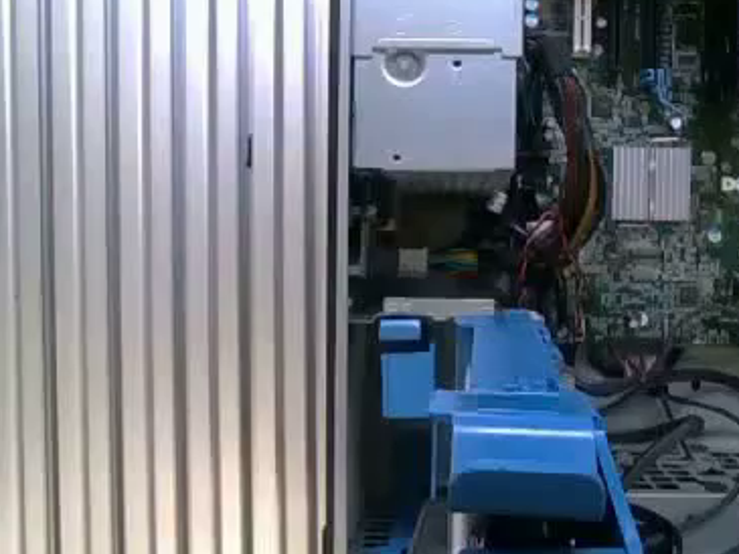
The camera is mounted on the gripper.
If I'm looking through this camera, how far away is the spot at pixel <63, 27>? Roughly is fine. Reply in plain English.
The spot at pixel <63, 27> appears at a camera distance of 49cm.

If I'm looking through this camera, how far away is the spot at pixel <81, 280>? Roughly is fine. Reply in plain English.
The spot at pixel <81, 280> appears at a camera distance of 49cm.

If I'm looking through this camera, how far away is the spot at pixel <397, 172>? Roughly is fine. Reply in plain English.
The spot at pixel <397, 172> appears at a camera distance of 32cm.

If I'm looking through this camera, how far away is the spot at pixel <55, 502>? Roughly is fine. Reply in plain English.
The spot at pixel <55, 502> appears at a camera distance of 49cm.

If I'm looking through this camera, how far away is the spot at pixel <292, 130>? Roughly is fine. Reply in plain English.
The spot at pixel <292, 130> appears at a camera distance of 49cm.

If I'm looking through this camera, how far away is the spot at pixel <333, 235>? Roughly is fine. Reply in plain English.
The spot at pixel <333, 235> appears at a camera distance of 31cm.

